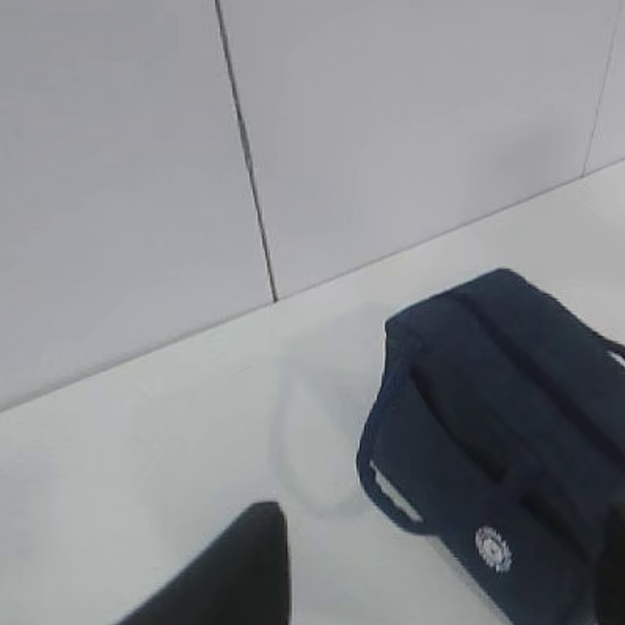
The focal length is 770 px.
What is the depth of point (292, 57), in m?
0.586
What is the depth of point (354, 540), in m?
0.609
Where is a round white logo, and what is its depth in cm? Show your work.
Pixel: (493, 548)
Opposite edges: (479, 528), (508, 571)
Apparent size = √((508 - 479)² + (571 - 528)²) = 52 px
Physical size ≈ 3.2 cm
Depth = focal length × physical size / apparent size = 770 × 3.2 / 52 = 47.4 cm
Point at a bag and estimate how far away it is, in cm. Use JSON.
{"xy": [514, 427], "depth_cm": 45.1}
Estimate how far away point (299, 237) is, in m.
0.723
